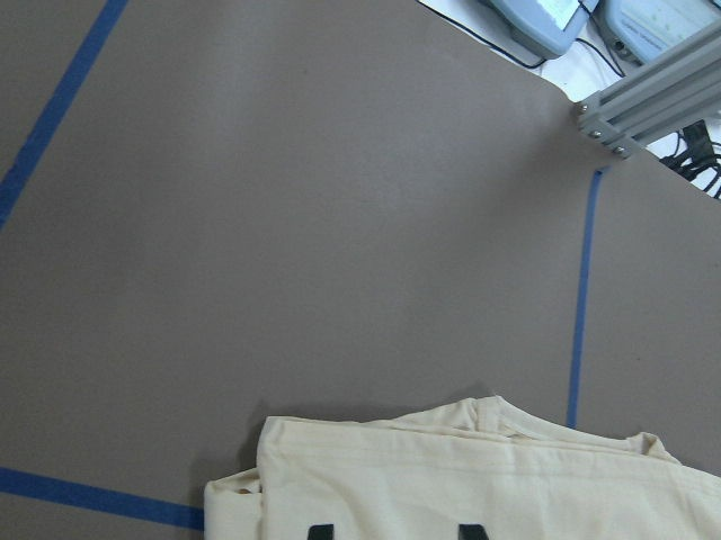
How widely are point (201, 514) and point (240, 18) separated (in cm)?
30.8

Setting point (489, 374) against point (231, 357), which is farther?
point (489, 374)

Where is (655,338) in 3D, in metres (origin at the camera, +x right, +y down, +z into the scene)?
(0.263, 0.058, 0.469)

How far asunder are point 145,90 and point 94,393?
0.18 metres

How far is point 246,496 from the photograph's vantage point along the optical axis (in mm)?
277

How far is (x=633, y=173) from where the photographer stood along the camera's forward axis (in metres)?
0.51

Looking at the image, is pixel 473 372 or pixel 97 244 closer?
pixel 97 244

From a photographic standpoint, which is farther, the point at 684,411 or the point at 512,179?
the point at 684,411

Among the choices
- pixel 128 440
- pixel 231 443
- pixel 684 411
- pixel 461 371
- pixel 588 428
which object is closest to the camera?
pixel 128 440

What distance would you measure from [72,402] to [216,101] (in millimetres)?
193

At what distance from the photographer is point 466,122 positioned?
1.393ft

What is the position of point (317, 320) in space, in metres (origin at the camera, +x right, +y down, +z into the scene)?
(-0.027, 0.029, 0.326)

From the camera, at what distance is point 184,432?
277 mm

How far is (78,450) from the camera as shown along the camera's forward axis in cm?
25.4

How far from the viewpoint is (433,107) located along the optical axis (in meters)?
0.41

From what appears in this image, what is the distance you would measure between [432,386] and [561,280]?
0.16m

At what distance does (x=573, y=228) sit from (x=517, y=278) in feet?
0.28

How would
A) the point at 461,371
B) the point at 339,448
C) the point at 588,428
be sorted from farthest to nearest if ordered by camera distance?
the point at 588,428
the point at 461,371
the point at 339,448

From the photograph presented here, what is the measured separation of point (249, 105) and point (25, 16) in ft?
0.43

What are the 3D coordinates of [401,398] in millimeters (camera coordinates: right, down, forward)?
(26, 82, 340)

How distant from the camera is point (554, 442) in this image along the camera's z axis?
386 mm

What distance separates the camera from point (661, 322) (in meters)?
0.48

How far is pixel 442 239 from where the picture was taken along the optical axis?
0.39 metres
